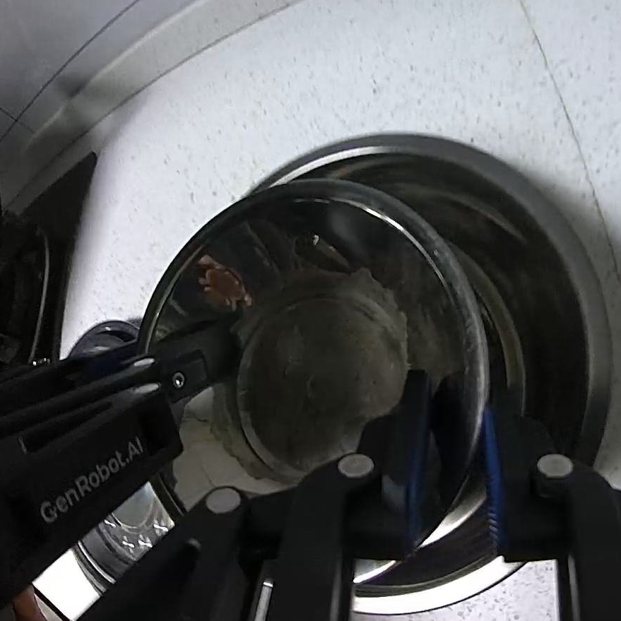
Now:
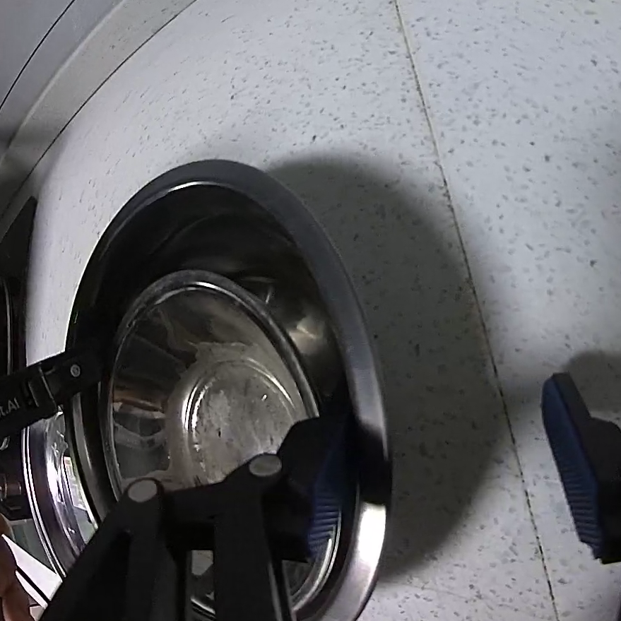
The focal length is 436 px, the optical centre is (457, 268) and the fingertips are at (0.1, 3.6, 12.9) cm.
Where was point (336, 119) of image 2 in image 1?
[494, 128]
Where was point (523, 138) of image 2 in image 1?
out of view
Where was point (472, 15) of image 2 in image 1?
[606, 66]
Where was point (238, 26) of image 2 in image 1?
[370, 29]
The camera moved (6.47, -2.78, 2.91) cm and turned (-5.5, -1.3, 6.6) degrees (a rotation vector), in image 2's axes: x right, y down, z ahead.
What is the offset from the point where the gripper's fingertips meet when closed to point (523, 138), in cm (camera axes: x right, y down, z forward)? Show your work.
Match in image 1: out of view, so can't triangulate
Depth ≈ 14.7 cm
Right of the camera ≈ 2.3 cm
Down from the camera ≈ -4.6 cm
From the fingertips = (right, down, depth) − fingertips = (2.3, -4.6, 14.7) − (0.1, 3.6, 12.9) = (2.2, -8.2, 1.8) cm
If I closed now, would that point be between the fingertips? no
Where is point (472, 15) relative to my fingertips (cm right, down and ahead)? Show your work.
Match in image 1: (606, 66)
Lens distortion: too large to triangulate
Depth ≈ 16.6 cm
Right of the camera ≈ 0.6 cm
Down from the camera ≈ -11.0 cm
From the fingertips = (right, down, depth) − fingertips = (0.6, -11.0, 16.6) − (0.1, 3.6, 12.9) = (0.5, -14.6, 3.7) cm
If I closed now, would that point be between the fingertips? no
